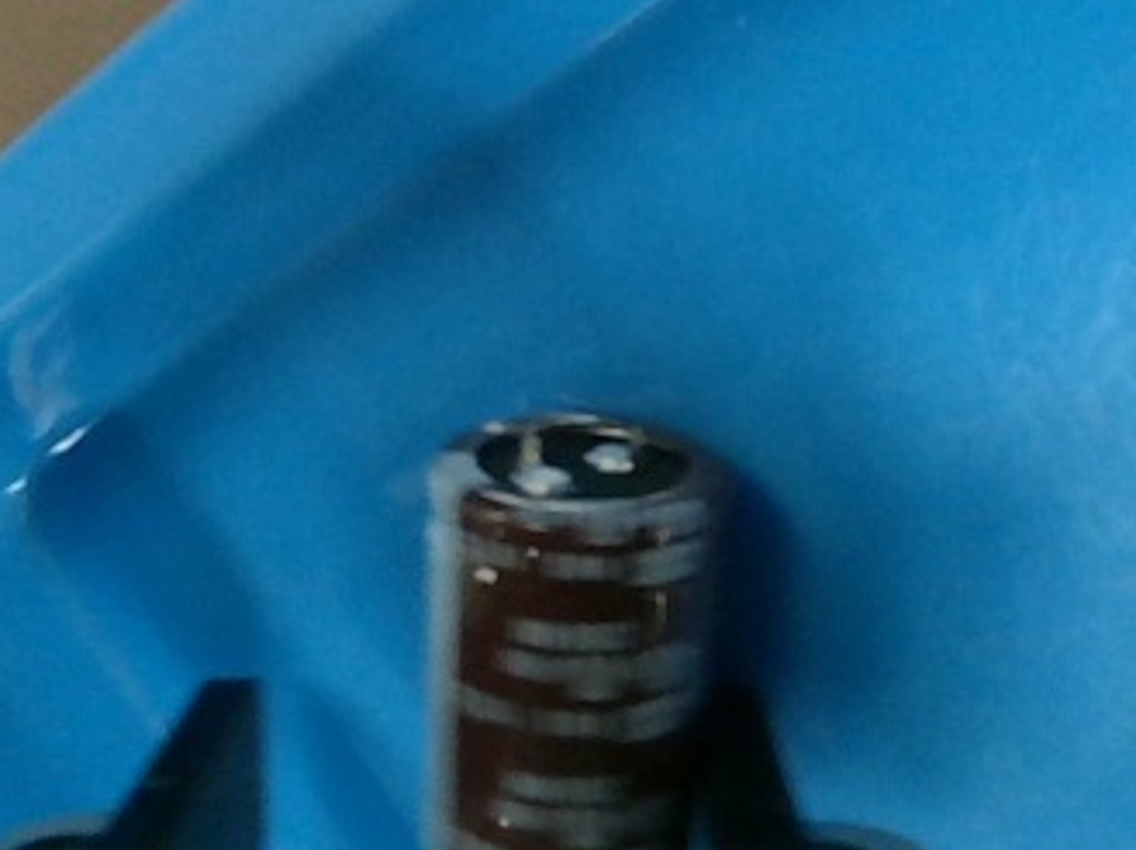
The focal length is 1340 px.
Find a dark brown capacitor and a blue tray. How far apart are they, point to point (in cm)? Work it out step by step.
Dark brown capacitor: pixel (574, 672), depth ≈ 12.4 cm
Blue tray: pixel (305, 32), depth ≈ 11.7 cm
Offset across the image ≈ 6.2 cm
Depth offset = 12.4 − 11.7 = 0.7 cm
Straight-line distance = √(offset across the image² + depth offset²) = √(6.2² + 0.7²) = 6.2 cm
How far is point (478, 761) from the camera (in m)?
0.13
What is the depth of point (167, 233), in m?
0.13
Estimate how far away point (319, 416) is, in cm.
15.8
